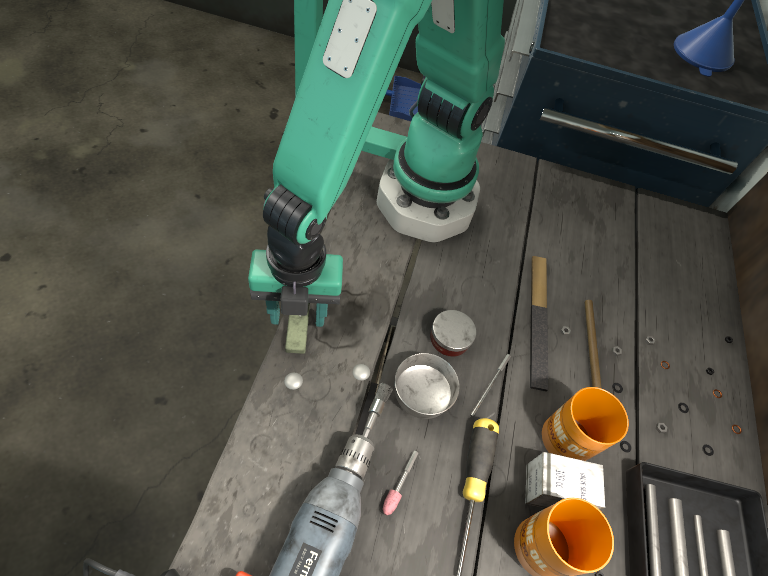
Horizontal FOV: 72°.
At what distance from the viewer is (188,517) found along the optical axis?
132.9cm

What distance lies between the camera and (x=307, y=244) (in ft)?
1.883

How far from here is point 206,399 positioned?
4.916 ft

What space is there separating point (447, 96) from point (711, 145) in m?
0.596

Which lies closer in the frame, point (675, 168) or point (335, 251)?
point (335, 251)

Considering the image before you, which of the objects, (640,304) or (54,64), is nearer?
(640,304)

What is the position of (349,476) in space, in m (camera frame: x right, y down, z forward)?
(-0.040, 0.218, 0.608)

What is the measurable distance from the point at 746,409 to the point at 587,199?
43.1cm

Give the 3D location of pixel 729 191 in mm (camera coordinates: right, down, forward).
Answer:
(688, -192, 1049)

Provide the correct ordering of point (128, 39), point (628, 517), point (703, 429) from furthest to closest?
point (128, 39), point (703, 429), point (628, 517)

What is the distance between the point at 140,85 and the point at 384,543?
2169 mm

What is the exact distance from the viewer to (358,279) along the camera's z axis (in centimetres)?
82.2

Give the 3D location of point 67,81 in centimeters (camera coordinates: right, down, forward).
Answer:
(-127.9, -83.5, 213.0)

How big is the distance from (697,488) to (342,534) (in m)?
0.482

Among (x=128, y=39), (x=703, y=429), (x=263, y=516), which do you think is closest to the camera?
(x=263, y=516)

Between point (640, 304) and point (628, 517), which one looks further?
point (640, 304)

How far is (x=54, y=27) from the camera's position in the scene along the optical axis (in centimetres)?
230.4

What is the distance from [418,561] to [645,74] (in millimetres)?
891

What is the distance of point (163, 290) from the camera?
1670 mm

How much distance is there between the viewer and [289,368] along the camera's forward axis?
0.727 m

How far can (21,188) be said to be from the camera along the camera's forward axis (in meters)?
1.814

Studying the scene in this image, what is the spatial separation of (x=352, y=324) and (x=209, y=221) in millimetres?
1236

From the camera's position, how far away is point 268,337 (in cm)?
162.8
